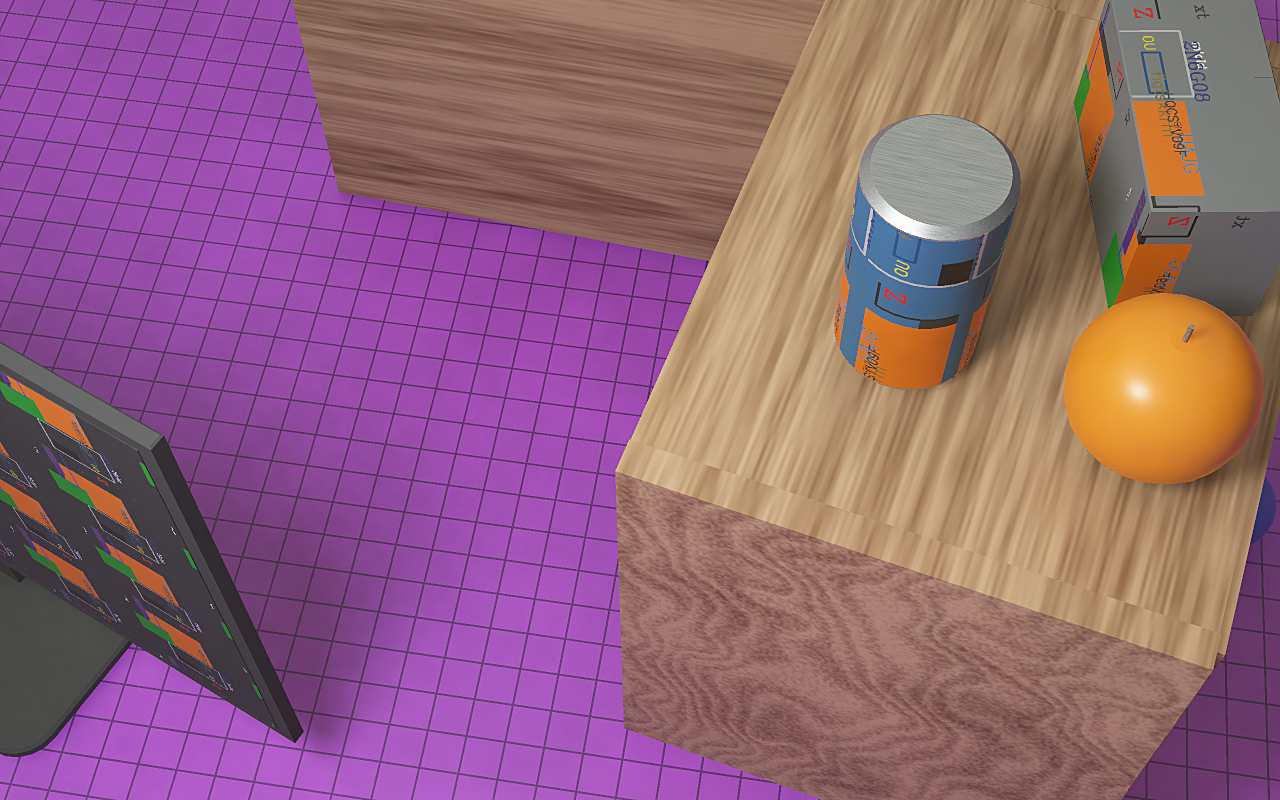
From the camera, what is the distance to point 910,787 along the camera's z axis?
96.0cm

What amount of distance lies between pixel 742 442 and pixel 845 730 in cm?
22.0

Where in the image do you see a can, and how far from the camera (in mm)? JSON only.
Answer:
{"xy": [923, 249], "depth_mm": 705}

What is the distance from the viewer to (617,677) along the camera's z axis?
1.068 m

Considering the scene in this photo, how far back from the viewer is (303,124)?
129.7cm

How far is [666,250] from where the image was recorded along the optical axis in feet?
4.029

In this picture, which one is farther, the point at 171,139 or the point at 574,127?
the point at 171,139

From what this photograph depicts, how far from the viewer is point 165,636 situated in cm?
93.0

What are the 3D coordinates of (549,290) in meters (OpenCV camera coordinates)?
(-0.063, -0.076, 1.218)

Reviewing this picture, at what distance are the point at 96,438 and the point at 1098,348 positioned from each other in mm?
417

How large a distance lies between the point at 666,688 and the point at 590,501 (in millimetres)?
191

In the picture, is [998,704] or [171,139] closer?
[998,704]

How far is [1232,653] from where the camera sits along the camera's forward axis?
107.4 centimetres

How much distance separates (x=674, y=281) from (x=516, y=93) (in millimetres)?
184

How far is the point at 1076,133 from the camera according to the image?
0.879m

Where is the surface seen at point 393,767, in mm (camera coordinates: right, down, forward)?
(-147, 219, 1039)

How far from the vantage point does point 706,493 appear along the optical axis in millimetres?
773

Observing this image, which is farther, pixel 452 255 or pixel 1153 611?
pixel 452 255
